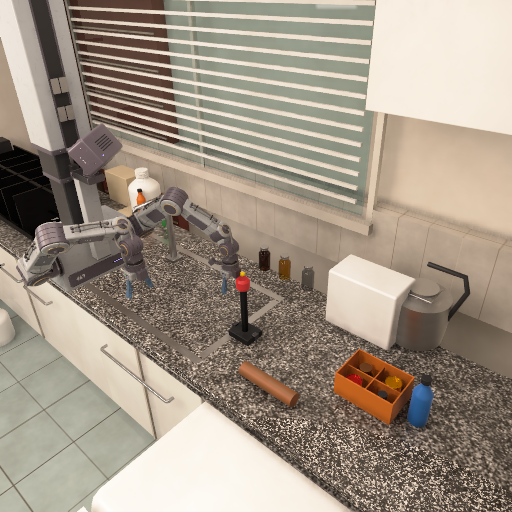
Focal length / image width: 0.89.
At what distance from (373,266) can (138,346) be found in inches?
40.75

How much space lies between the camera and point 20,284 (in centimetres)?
306.2

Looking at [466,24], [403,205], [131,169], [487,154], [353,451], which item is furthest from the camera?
[131,169]

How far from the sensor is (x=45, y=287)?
2.719 metres

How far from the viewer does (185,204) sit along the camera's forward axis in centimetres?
167.8

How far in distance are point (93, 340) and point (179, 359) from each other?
0.926m

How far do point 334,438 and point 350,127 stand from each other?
1240 mm

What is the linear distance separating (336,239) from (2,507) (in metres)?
2.113

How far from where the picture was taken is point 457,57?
137.8 cm

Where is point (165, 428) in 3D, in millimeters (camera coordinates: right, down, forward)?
(-461, 878, 2344)

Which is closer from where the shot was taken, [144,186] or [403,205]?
[403,205]

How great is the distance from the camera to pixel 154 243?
8.546 ft

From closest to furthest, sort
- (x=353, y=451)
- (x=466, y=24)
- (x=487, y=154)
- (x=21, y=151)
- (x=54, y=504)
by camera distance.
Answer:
(x=466, y=24)
(x=353, y=451)
(x=487, y=154)
(x=54, y=504)
(x=21, y=151)

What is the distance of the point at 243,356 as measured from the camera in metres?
1.827

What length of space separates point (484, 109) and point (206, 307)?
1.341 m

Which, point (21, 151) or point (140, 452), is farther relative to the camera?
point (21, 151)

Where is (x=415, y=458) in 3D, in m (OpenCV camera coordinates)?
(0.496, 0.630, 1.431)

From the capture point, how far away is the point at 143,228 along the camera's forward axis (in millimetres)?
1805

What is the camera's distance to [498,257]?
5.878ft

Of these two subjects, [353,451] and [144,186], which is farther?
[144,186]

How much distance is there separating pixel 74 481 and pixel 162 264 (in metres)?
1.203

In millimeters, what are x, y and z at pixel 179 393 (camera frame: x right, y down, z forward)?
(-339, 609, 2041)

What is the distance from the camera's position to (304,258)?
8.717 ft
